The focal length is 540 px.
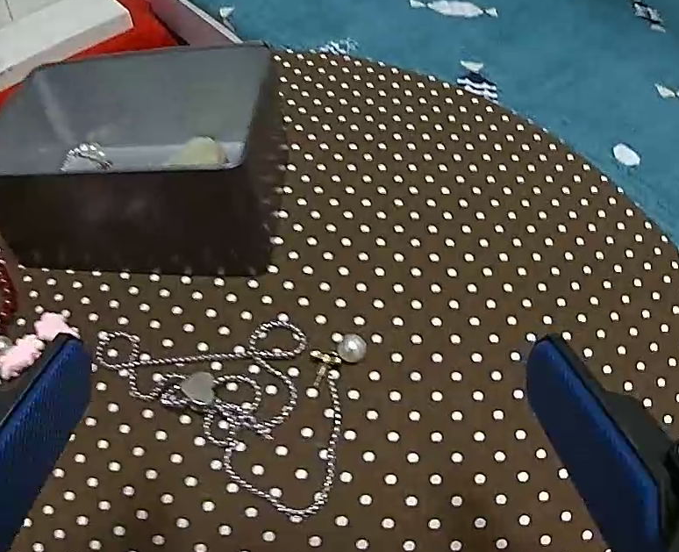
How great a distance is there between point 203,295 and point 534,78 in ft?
2.420

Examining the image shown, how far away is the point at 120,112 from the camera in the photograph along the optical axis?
11.21 inches

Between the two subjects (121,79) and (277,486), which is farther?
(121,79)

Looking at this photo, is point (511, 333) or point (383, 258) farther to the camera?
point (383, 258)

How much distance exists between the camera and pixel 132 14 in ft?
3.850

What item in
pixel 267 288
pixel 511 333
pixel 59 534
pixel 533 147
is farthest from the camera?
pixel 533 147

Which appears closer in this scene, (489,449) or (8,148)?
(489,449)

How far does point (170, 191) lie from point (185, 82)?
94 millimetres

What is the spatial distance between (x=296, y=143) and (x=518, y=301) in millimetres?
154

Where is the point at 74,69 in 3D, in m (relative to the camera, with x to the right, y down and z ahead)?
(-0.147, -0.110, 0.258)

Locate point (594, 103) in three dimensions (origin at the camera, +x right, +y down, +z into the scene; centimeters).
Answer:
(40.0, -25.2, 74.3)

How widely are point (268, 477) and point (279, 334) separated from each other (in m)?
0.064

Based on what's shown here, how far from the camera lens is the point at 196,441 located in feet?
0.670

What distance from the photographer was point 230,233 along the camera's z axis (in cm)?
22.7

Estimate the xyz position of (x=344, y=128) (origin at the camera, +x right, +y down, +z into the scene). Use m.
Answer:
(0.003, -0.086, 0.309)

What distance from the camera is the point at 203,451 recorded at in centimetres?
20.1

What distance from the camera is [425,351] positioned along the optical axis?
22.3 cm

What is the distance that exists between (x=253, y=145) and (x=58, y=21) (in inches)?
49.60

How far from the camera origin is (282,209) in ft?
0.901

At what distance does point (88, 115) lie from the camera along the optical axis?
0.285 m

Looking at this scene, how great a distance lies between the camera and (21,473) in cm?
7.5

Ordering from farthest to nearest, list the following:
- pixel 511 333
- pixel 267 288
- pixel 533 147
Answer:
pixel 533 147, pixel 267 288, pixel 511 333

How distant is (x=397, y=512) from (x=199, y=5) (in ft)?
3.786
